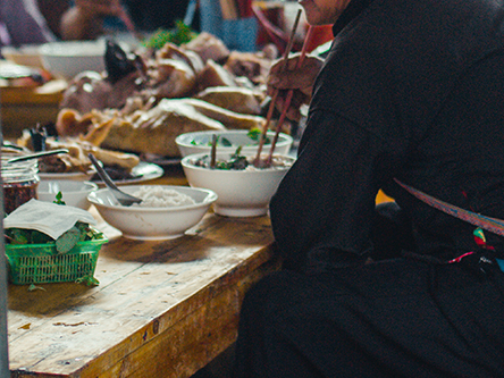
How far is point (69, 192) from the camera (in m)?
2.52
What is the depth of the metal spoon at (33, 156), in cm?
245.3
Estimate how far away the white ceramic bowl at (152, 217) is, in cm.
234.8
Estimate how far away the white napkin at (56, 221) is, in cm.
212.5
